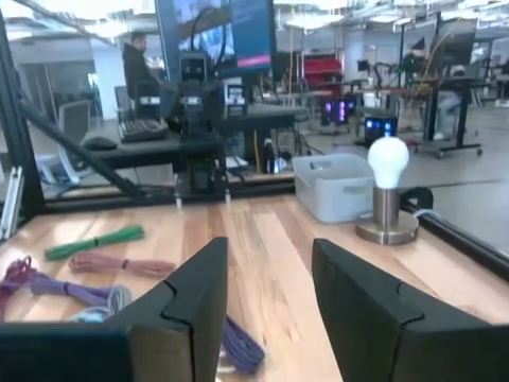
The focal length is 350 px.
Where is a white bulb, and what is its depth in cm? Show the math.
Pixel: (389, 153)
Edges: (388, 137), (388, 188)
Span in the image = 188 - 137 = 51 px
True span ≈ 7.8 cm
Depth = focal length · true span / span in the image = 350 · 7.8 / 51 = 53.5 cm
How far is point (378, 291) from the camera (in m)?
0.070
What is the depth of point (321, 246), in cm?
9.9
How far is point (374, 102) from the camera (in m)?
5.051
